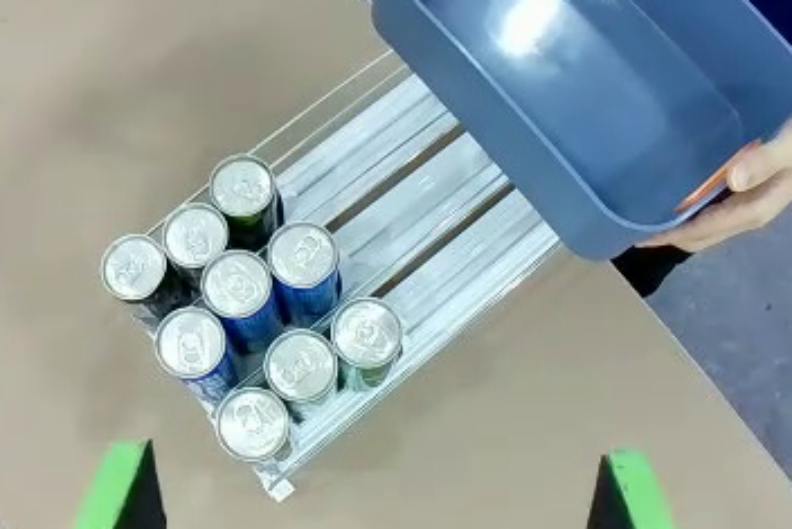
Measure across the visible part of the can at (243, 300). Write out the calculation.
Actual size ≈ 4.7 cm
Opposite edges: (220, 318), (273, 280)
Size in the image = √((273 - 220)² + (318 - 280)²) = 65 px
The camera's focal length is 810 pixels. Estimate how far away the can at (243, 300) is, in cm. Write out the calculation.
Distance = focal length · actual size / size in the image = 810 · 4.7 / 65 = 58.6 cm
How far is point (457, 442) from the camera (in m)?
0.685
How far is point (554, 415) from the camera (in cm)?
69.4
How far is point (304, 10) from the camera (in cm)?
82.0
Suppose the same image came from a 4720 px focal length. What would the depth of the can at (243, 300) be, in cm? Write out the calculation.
Distance = focal length · actual size / size in the image = 4720 · 4.7 / 65 = 341.3 cm
